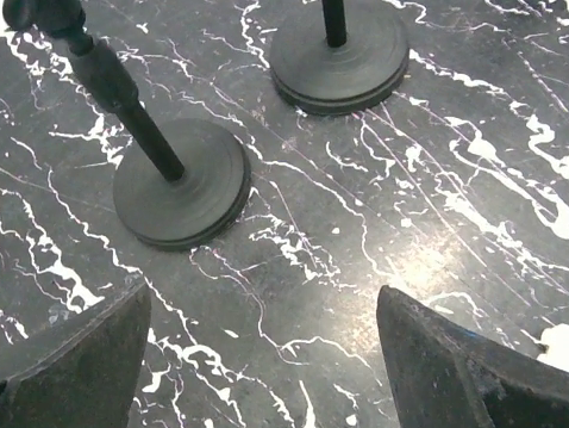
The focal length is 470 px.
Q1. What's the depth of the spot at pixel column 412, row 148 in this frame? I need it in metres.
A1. Its depth is about 0.353 metres.

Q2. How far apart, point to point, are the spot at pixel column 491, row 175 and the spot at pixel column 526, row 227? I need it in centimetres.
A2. Approximately 4.4 centimetres.

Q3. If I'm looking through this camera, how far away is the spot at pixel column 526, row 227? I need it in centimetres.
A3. 31.5 centimetres.

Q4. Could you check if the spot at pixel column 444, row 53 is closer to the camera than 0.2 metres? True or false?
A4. false

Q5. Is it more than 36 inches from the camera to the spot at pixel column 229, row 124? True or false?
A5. false

